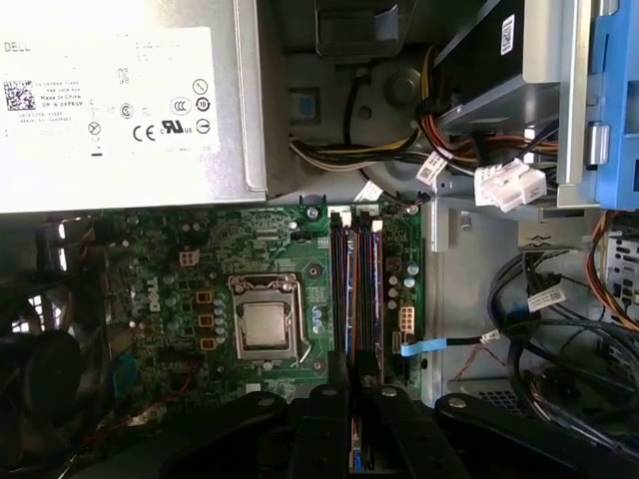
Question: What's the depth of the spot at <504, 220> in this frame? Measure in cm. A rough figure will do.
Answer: 30

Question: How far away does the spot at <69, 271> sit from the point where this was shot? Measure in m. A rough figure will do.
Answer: 0.23

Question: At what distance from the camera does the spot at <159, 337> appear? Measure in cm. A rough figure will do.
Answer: 30

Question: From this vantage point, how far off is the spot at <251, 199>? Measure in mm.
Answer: 144

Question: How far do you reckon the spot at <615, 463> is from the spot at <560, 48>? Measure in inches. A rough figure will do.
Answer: 5

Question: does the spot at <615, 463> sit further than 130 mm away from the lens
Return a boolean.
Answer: false

